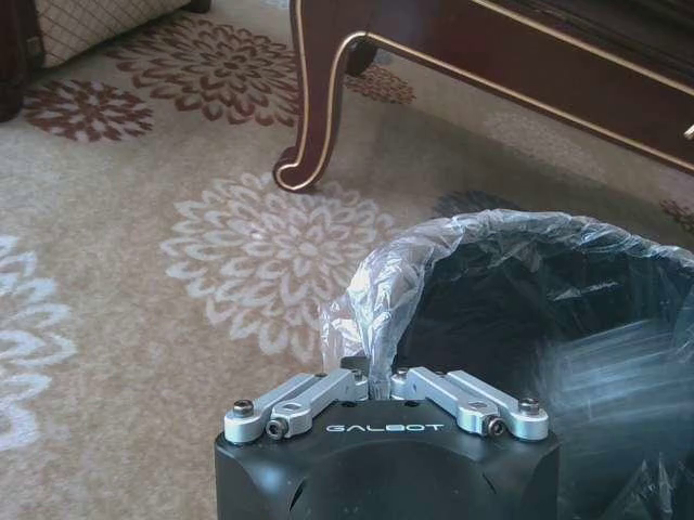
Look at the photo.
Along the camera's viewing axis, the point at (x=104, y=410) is 46 cm out.
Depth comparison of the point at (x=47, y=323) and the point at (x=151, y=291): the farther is the point at (x=151, y=291).
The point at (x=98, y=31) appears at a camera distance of 87 cm.
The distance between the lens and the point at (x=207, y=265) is 64 cm.
